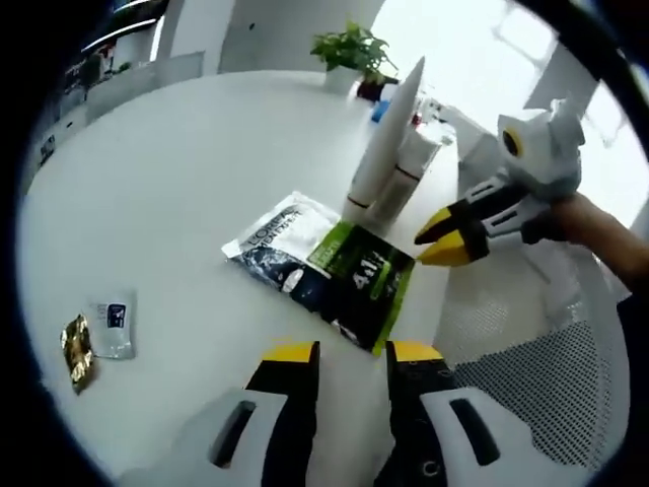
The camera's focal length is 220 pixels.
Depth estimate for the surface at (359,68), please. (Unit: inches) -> 26.2 in.
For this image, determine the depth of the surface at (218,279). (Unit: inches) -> 6.0 in.
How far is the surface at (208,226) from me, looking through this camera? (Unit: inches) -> 7.0 in.
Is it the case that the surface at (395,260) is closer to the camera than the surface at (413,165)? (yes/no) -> No.
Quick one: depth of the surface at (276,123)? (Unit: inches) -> 14.1 in.
